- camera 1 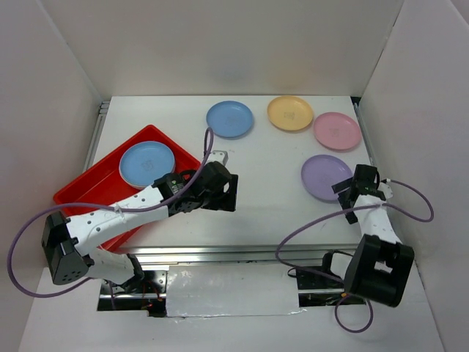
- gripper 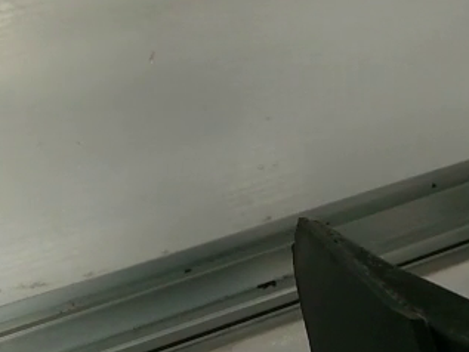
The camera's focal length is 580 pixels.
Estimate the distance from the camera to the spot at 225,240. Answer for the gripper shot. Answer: 338 mm from the camera.
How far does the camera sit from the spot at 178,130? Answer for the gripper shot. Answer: It's 312 mm away.
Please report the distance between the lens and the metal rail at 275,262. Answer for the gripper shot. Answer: The depth is 357 mm.
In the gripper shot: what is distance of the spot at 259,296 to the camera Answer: That's 360 mm.
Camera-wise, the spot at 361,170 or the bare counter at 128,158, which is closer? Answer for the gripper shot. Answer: The bare counter at 128,158 is nearer.
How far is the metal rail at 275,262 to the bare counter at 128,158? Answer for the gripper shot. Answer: It comes to 113 mm.
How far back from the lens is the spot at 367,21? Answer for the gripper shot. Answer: 332 mm or so.
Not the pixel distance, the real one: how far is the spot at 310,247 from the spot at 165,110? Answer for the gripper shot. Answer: roughly 186 mm
